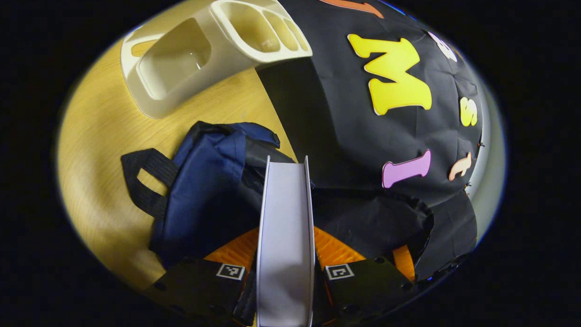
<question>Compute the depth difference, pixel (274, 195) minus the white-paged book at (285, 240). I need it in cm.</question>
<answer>2.8 centimeters</answer>
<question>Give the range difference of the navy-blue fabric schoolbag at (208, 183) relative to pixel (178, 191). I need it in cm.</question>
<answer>3.9 centimeters</answer>
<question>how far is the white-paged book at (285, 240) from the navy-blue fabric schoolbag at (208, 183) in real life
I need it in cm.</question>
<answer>11.1 centimeters</answer>
